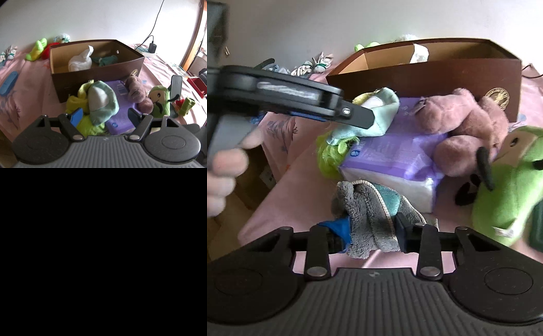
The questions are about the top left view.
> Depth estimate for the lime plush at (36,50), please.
402 mm
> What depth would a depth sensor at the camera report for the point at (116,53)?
477 mm
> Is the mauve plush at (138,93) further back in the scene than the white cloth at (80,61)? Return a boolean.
false
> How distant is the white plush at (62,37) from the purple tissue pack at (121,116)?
567 mm
